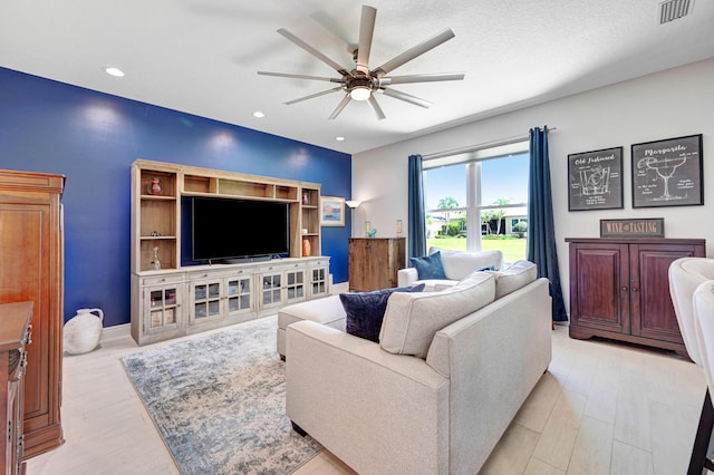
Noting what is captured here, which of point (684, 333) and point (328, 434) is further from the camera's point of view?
point (328, 434)

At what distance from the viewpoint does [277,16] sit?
7.07 feet

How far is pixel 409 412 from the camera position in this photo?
1106mm

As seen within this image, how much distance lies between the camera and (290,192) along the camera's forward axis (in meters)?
4.77

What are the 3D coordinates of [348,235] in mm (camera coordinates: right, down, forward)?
(-172, -34, 6039)

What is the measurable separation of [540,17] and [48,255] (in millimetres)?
3469

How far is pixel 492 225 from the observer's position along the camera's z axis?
438 cm

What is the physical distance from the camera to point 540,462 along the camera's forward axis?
1449 mm

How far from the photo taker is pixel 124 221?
3.42m

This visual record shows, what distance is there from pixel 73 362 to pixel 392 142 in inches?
199

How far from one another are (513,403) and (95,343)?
12.3ft

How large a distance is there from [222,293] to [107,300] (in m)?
1.18

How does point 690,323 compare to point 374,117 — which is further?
point 374,117

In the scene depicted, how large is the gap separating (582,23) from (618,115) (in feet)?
4.98

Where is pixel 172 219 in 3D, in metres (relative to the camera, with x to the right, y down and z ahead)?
(-2.30, -0.23, 3.67)

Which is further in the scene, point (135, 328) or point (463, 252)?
point (463, 252)

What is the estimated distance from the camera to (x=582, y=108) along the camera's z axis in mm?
3422

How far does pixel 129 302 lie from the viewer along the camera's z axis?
11.3 ft

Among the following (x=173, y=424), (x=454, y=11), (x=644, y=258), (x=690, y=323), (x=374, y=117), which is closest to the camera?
(x=690, y=323)

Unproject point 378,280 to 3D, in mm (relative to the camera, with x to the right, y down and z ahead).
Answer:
(364, 719, 4922)

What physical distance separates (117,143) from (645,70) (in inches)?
224

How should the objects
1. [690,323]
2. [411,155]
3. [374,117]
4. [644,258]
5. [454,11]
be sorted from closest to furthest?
[690,323] < [454,11] < [644,258] < [374,117] < [411,155]

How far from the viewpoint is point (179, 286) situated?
3.34m
